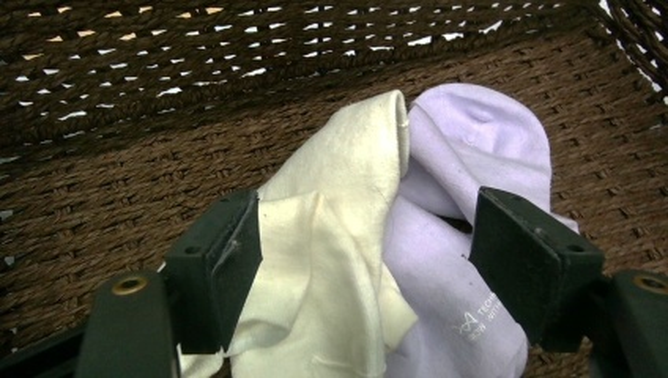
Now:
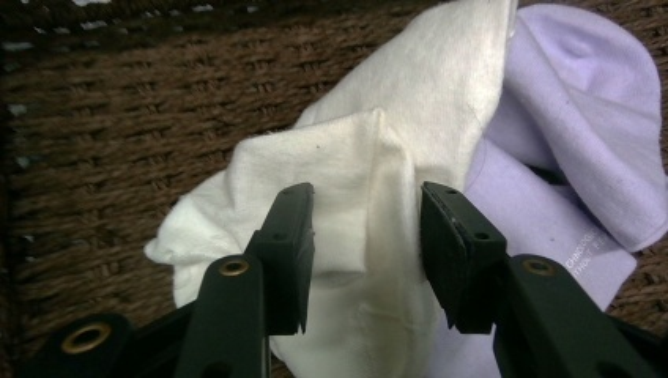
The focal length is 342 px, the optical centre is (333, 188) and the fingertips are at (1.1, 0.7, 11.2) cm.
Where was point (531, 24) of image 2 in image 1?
[440, 100]
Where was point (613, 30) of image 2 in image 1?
[504, 101]
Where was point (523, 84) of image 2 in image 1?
[425, 158]
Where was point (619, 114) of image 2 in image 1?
[514, 170]
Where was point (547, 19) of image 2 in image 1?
[452, 95]
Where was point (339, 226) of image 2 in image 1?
[284, 285]
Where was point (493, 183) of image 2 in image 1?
[416, 240]
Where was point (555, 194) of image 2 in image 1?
[469, 243]
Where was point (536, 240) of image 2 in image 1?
[457, 285]
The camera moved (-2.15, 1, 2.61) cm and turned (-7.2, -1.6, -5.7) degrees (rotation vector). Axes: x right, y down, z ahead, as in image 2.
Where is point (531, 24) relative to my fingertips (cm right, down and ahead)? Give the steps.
Match in image 1: (440, 100)
Lens distortion: small
Without the rotation = (440, 100) rotated by (7.2, 1.6, 5.7) degrees = (466, 64)
Shift in x = 466 - 531 = -65 px
Pixels from centre = 466 - 333 = 133 px
Depth = (focal length * move right - pixels from centre * move ahead) / shift = (342 * (-2.15) - 133 * 2.61) / (-65) = (-735.3 - 347.13) / (-65) = -1082.43 / (-65) = 16.7 cm
Right of the camera: about 9.8 cm
Down from the camera: about -8.1 cm
Offset = (right, down, depth) - fingertips = (9.8, -8.1, 16.7) - (1.1, 0.7, 11.2) = (8.7, -8.8, 5.5) cm
Between the fingers? no
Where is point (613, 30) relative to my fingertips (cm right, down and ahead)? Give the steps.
Match in image 1: (504, 101)
Lens distortion: small
Without the rotation = (504, 101) rotated by (7.2, 1.6, 5.7) degrees = (533, 71)
Shift in x = 533 - 613 = -80 px
Pixels from centre = 533 - 333 = 200 px
Depth = (focal length * move right - pixels from centre * move ahead) / shift = (342 * (-2.15) - 200 * 2.61) / (-80) = (-735.3 - 522) / (-80) = -1257.3 / (-80) = 15.7 cm
Right of the camera: about 13.0 cm
Down from the camera: about -7.4 cm
Offset = (right, down, depth) - fingertips = (13.0, -7.4, 15.7) - (1.1, 0.7, 11.2) = (11.9, -8.1, 4.5) cm
Between the fingers? no
